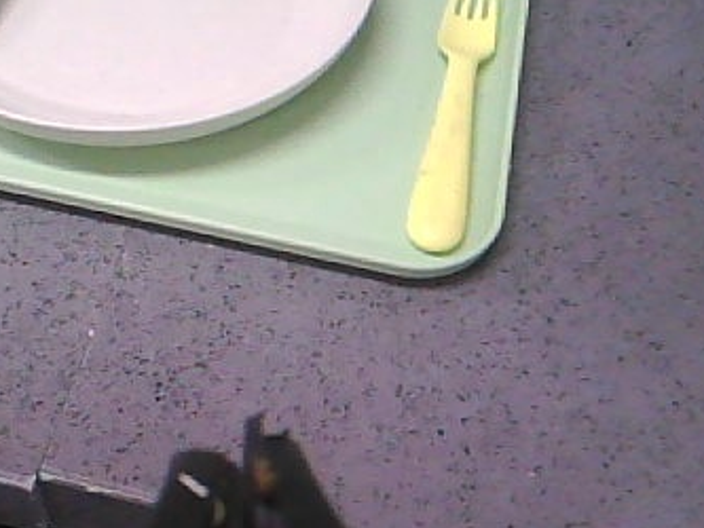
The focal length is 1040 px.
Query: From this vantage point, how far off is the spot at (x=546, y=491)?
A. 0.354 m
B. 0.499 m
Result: A. 0.354 m
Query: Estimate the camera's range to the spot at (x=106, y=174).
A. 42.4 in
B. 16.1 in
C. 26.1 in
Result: B. 16.1 in
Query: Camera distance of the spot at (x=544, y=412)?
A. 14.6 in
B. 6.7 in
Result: A. 14.6 in
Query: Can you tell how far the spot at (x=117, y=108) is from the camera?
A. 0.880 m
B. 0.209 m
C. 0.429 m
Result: C. 0.429 m
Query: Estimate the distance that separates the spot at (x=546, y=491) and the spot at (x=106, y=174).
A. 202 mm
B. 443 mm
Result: A. 202 mm
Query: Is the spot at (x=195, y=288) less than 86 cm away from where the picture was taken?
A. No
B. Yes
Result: B. Yes
